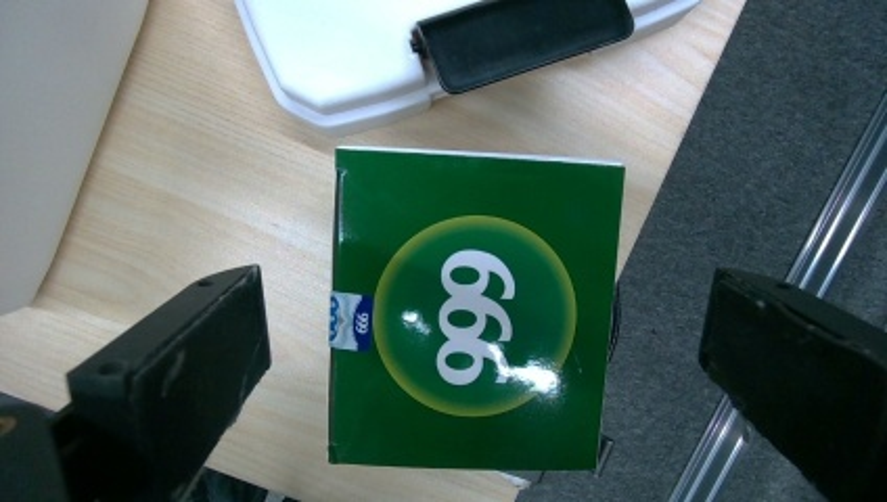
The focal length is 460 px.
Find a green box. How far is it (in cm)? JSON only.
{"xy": [475, 245], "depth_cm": 11.7}
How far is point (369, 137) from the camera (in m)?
0.188
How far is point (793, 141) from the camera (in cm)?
84.0
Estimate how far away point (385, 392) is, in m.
0.121
